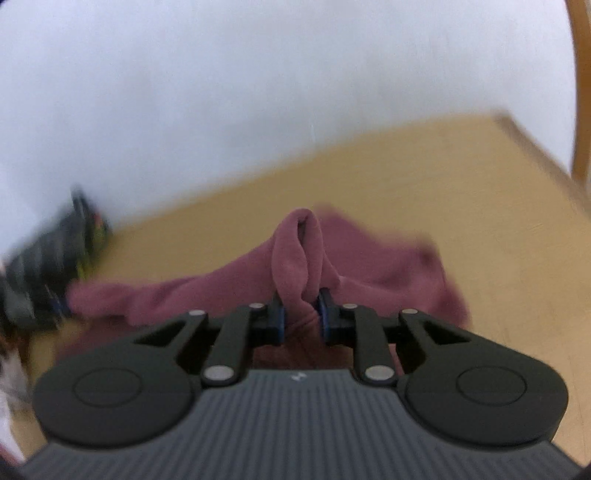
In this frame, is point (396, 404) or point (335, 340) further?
point (335, 340)

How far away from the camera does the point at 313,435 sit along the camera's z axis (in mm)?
43

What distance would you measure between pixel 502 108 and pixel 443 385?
635mm

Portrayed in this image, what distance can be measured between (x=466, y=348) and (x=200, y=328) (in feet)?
0.264

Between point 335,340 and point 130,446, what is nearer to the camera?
point 130,446

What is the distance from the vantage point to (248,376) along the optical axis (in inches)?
2.36

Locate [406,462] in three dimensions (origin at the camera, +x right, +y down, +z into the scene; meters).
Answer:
(0.019, 0.037, 0.036)

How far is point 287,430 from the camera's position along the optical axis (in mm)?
44

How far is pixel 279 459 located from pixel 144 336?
0.059m

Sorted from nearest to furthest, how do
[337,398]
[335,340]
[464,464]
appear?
[464,464] → [337,398] → [335,340]

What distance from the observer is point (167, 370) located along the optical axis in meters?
0.057

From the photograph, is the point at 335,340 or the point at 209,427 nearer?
the point at 209,427

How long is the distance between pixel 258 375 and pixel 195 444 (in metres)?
0.024

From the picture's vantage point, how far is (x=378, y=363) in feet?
0.214

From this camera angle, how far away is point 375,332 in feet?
0.271

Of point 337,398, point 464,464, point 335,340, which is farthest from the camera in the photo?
point 335,340

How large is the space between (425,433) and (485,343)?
38 mm

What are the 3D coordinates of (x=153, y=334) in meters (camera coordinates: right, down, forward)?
(-0.047, 0.025, 0.076)

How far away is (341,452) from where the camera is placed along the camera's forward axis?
0.129 feet

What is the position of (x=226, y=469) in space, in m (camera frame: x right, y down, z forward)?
(-0.013, 0.037, 0.035)

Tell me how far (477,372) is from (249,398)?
0.176ft

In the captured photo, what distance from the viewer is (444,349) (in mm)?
64

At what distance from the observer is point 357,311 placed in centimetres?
9.9
